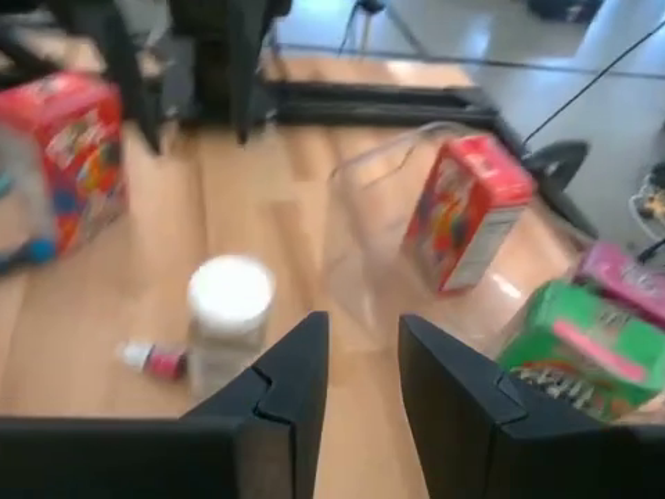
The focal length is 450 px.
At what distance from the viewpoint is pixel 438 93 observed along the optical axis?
0.63m

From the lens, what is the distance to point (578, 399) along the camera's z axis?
258 millimetres

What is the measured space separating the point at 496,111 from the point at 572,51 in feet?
11.13

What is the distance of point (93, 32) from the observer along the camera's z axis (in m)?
0.16

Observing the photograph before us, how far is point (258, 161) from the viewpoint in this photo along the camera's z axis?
0.49m

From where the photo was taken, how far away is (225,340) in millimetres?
240

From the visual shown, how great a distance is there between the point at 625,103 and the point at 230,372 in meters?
3.44

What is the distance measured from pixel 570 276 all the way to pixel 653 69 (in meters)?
4.00

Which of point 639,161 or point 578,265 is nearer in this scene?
point 578,265

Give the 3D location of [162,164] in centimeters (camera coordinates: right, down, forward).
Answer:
(-17.3, -8.7, 45.8)

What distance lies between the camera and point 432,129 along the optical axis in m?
0.60

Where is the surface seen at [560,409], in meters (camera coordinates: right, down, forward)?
(0.032, 0.022, 0.062)

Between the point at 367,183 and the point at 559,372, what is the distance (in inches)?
11.65

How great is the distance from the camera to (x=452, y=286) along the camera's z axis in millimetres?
405

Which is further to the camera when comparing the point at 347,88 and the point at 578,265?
the point at 347,88

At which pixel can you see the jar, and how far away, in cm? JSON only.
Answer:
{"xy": [229, 298], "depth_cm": 23.6}

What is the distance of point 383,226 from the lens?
0.46 meters
